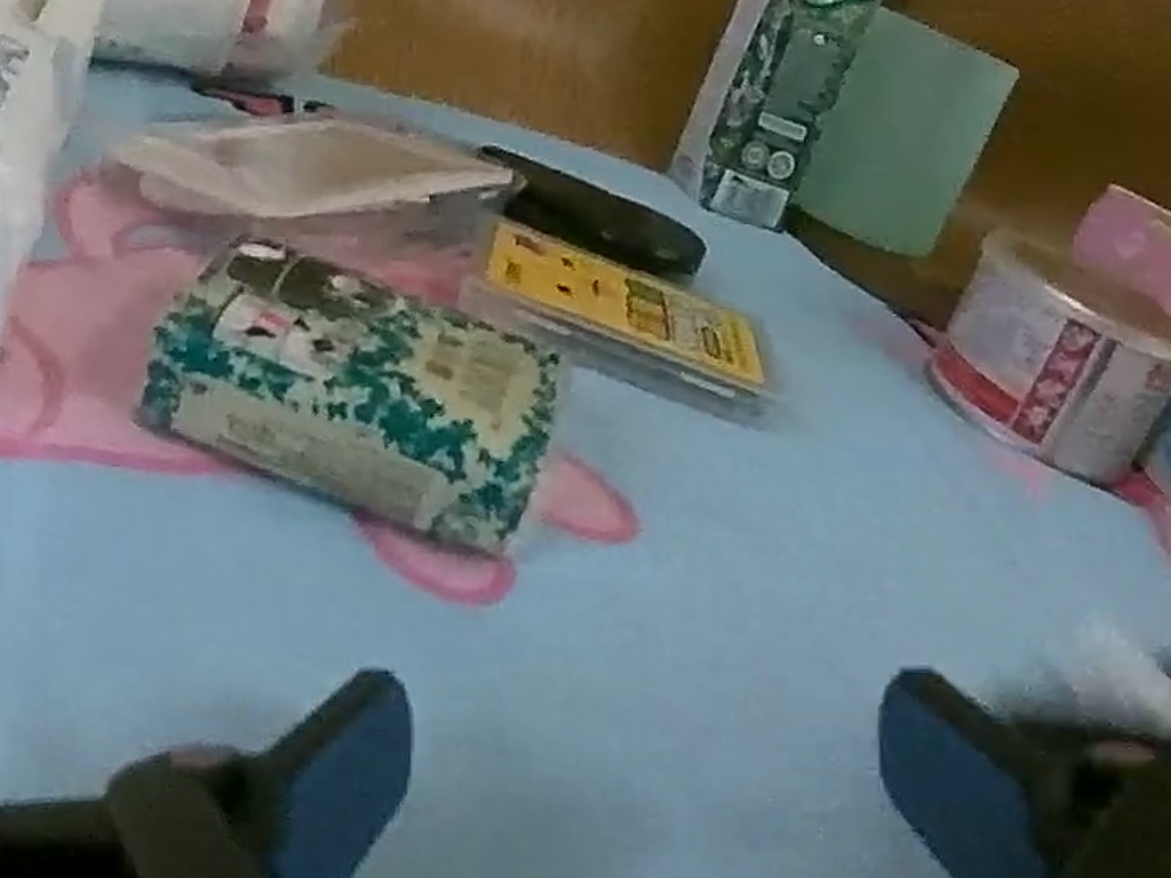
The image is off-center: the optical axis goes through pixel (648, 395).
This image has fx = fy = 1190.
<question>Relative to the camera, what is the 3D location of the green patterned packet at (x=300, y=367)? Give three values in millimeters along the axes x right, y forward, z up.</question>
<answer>(-64, 202, 8)</answer>
